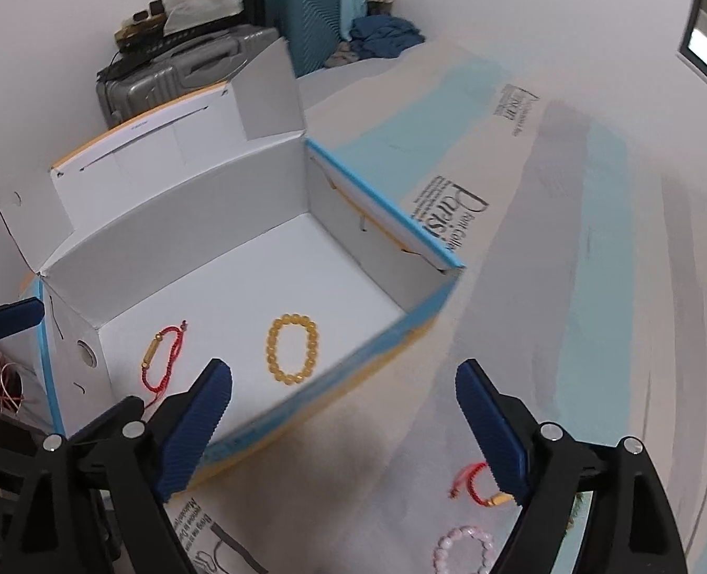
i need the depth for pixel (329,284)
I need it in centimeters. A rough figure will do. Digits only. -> 37
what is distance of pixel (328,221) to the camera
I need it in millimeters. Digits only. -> 389
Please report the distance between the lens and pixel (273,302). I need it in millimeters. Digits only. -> 350
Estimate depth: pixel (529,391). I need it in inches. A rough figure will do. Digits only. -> 12
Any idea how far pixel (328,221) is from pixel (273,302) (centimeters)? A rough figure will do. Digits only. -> 12
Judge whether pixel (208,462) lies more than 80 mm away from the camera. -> Yes.
